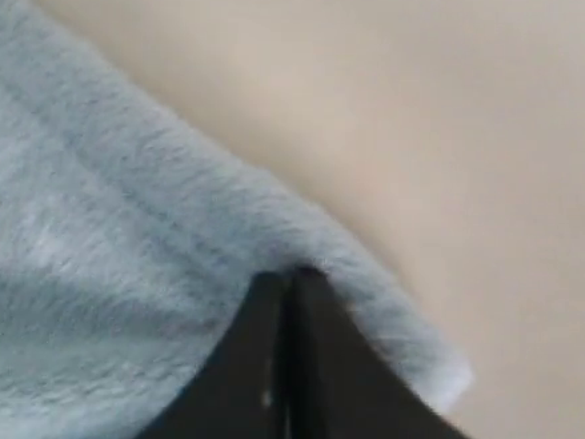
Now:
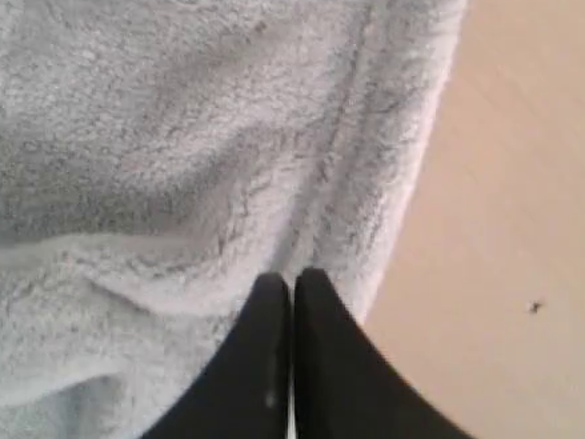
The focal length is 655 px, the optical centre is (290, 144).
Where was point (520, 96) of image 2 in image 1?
out of view
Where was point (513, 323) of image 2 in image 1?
out of view
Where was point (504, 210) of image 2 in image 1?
out of view
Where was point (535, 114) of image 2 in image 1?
out of view
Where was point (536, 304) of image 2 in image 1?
out of view
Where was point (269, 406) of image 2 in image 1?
on the gripper
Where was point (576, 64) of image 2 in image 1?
out of view
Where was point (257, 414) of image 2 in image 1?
on the gripper
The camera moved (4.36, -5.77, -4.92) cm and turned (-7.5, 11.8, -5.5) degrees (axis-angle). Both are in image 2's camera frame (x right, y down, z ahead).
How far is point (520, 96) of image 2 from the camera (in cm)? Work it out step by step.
Same point in image 1: out of view, so can't triangulate
Estimated depth ≈ 15.1 cm
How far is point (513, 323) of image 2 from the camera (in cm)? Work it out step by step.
Same point in image 1: out of view, so can't triangulate
Estimated depth ≈ 15.6 cm
